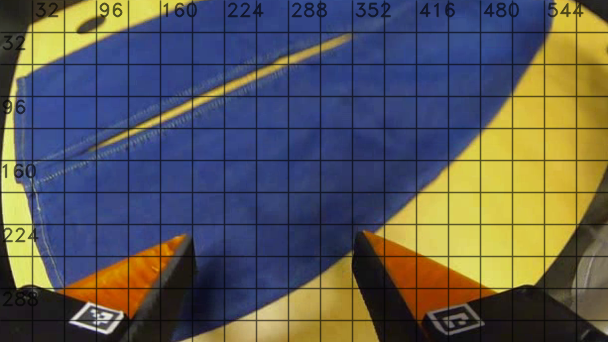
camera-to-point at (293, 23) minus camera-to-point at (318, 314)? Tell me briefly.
Estimated 13.3 centimeters.
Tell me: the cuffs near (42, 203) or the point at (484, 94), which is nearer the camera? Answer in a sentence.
The cuffs near (42, 203) are closest.
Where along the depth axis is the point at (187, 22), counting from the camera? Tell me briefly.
Somewhere near 30.2 centimeters.
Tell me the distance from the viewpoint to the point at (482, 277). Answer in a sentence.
The point at (482, 277) sits about 17.4 centimeters away.
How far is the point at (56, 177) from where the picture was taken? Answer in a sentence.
That's 19.3 centimeters.
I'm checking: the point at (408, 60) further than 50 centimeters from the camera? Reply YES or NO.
NO
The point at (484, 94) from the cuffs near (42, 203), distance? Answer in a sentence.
I'd say 38.2 centimeters.
